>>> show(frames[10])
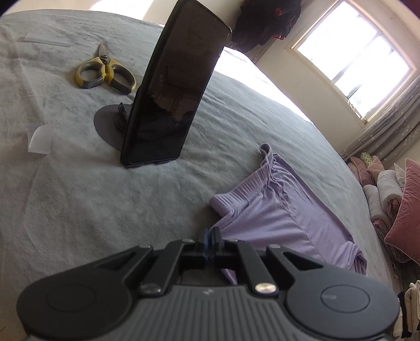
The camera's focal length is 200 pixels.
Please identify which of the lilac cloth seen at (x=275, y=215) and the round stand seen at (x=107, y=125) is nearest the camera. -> The round stand.
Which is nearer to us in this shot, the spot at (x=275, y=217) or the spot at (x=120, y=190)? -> The spot at (x=120, y=190).
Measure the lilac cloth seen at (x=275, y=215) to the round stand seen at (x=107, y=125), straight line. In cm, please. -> ~23.3 centimetres.
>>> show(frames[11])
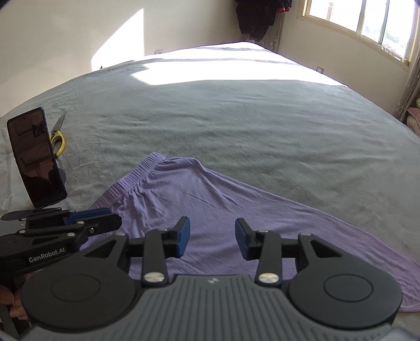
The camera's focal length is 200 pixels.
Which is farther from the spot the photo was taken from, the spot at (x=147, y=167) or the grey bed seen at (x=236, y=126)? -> The grey bed seen at (x=236, y=126).
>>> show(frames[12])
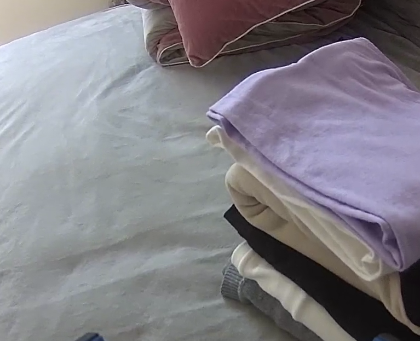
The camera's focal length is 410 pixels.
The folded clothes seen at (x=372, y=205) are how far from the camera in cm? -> ~18.0 centimetres.
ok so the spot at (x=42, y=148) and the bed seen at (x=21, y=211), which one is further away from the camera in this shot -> The spot at (x=42, y=148).
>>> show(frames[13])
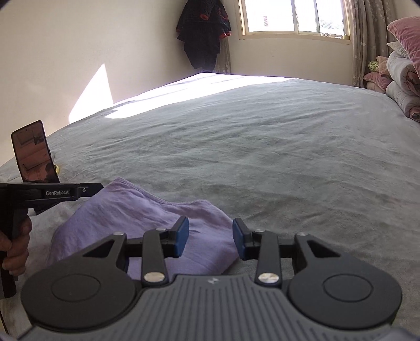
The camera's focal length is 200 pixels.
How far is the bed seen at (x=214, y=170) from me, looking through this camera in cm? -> ~30.3 centimetres.
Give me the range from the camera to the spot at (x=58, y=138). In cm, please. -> ~61.7 centimetres.
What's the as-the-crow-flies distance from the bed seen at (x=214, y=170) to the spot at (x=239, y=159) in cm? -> ~5.1 centimetres.
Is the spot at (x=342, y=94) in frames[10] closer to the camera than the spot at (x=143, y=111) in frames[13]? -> No.
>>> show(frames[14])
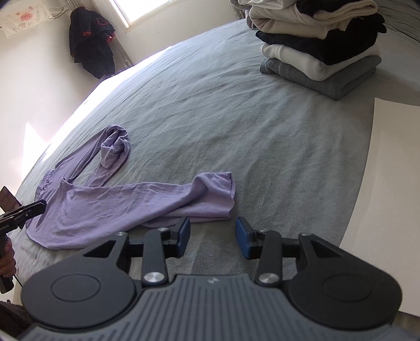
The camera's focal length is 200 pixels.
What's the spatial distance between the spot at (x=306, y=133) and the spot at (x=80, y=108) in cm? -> ~163.5 centimetres.
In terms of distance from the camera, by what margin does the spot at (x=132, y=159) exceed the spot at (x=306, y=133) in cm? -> ~12.1 centimetres.
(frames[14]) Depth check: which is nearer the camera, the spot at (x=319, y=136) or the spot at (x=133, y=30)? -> The spot at (x=319, y=136).
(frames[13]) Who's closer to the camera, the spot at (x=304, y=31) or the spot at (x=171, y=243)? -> The spot at (x=171, y=243).
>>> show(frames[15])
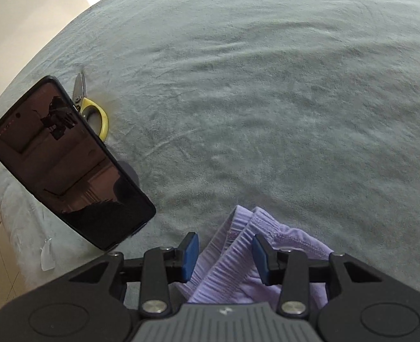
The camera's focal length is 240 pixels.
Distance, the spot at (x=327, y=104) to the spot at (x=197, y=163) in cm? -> ~15.0 centimetres.
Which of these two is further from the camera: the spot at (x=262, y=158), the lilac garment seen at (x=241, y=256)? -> The spot at (x=262, y=158).
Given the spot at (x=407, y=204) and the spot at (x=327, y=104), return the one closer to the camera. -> The spot at (x=407, y=204).
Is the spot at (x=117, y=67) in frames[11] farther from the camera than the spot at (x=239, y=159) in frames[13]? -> Yes.
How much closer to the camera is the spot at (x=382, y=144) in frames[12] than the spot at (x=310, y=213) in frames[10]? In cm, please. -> 11.5 centimetres.
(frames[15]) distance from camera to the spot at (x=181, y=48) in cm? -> ~31.8 centimetres.
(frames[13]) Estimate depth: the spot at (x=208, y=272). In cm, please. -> ~13.3 centimetres.
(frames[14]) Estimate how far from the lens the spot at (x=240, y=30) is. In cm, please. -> ~75.7 centimetres.
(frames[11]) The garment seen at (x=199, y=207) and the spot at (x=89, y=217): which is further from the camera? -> The garment seen at (x=199, y=207).
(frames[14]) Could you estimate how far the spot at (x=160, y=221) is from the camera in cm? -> ~19.2 centimetres.
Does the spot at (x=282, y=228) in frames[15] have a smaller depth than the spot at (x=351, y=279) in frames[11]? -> No.
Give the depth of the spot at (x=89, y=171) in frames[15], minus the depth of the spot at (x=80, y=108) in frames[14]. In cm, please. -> -107.1 centimetres.
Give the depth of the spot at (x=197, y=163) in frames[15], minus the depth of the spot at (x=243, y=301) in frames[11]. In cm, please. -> 18.8 centimetres.
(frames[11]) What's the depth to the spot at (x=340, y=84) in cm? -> ~95.6 centimetres.
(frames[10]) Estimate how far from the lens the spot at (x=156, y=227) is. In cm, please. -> ~15.0 centimetres.
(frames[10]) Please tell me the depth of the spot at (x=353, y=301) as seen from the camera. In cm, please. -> ~4.1 centimetres.
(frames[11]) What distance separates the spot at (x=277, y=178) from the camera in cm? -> ~34.0 centimetres.
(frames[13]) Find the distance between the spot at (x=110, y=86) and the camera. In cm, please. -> ~145.3 centimetres.
